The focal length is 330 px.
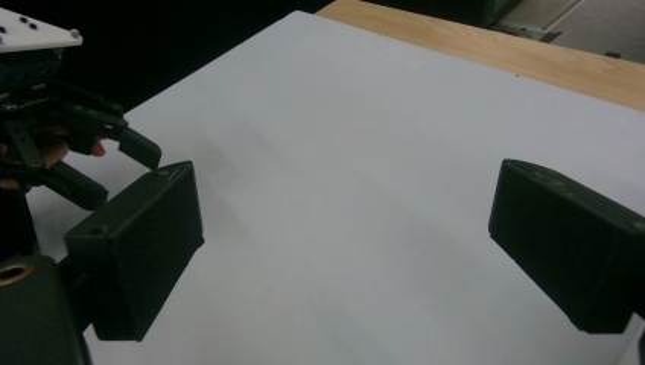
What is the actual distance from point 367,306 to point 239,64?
417 millimetres

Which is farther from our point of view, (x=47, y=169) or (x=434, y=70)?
(x=434, y=70)

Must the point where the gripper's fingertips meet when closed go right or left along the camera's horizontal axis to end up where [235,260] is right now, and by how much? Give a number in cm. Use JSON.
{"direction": "left", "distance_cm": 8.5}

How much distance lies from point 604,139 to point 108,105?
1.414 feet

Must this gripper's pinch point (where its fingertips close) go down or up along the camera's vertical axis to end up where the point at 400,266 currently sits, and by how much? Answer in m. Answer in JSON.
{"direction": "down", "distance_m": 0.058}

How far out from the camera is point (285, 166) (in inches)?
13.69

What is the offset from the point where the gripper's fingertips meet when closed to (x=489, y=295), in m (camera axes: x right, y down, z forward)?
(0.104, 0.070, 0.110)

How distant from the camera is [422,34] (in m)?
0.483

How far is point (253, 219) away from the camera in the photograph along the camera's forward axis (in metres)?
0.313

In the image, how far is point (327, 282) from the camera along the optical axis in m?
0.256

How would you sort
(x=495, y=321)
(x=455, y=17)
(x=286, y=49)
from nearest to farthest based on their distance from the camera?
(x=495, y=321) < (x=286, y=49) < (x=455, y=17)

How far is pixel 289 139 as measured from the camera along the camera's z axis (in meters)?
0.374

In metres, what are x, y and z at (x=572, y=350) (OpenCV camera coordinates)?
(0.147, 0.099, 0.192)

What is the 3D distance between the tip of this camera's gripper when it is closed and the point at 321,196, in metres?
0.199

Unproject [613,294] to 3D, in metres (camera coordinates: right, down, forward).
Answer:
(0.058, 0.022, 0.065)

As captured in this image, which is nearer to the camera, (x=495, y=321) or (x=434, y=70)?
(x=495, y=321)

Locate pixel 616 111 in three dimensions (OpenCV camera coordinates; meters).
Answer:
(0.264, -0.063, 0.294)

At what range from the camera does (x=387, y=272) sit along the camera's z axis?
9.82 inches

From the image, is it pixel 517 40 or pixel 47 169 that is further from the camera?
pixel 517 40

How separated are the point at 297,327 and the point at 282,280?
40 mm

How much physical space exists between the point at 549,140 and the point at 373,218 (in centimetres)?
17.2

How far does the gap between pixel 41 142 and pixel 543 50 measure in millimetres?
536

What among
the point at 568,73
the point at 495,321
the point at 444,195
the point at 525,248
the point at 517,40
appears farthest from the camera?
the point at 517,40

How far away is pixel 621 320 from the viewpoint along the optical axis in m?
0.068

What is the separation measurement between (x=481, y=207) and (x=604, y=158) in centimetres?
10.9

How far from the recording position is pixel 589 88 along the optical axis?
344 millimetres

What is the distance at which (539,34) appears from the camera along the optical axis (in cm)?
143.1
